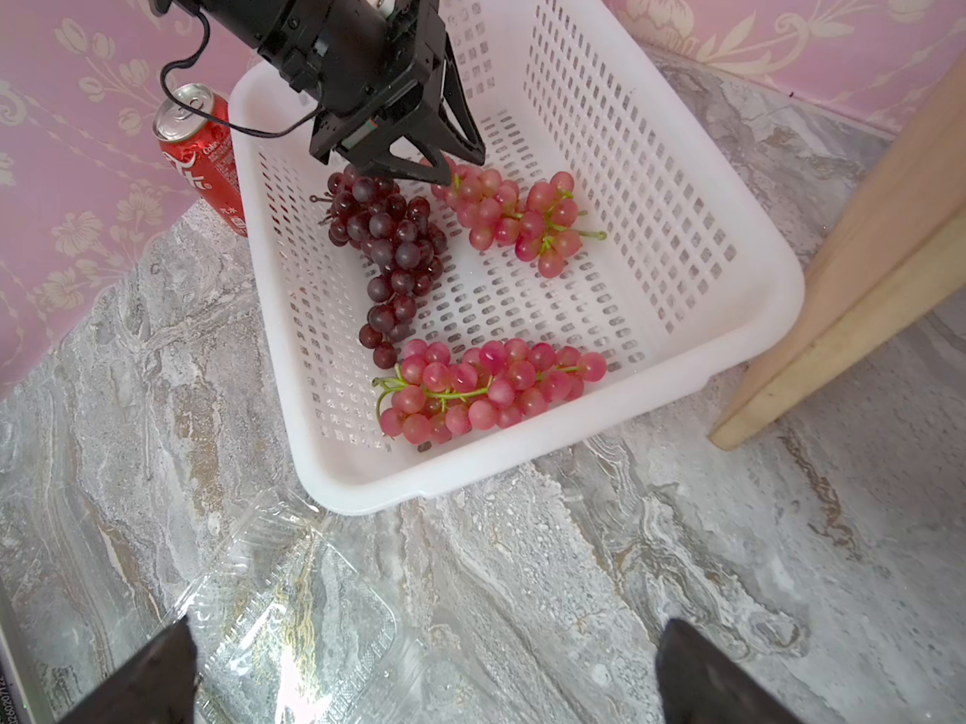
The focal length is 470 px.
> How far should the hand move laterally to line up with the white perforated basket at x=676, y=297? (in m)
Taken left-right from the claw, the white perforated basket at x=676, y=297 is located 0.159 m right.
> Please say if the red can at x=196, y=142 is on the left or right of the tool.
Relative to the gripper, the red can at x=196, y=142 is on the left.
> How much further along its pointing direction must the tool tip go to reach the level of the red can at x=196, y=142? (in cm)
Along the gripper's pointing direction, the red can at x=196, y=142 lies ahead of the fingertips by 33.3 cm.
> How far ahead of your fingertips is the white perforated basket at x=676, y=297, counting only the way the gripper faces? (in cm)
The remaining forward travel before the fingers are even with the white perforated basket at x=676, y=297 is 22.3 cm.
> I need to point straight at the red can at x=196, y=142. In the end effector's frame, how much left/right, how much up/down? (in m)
To line the gripper up with the red can at x=196, y=142 in its own frame, it should move 0.172 m left and 0.079 m up.
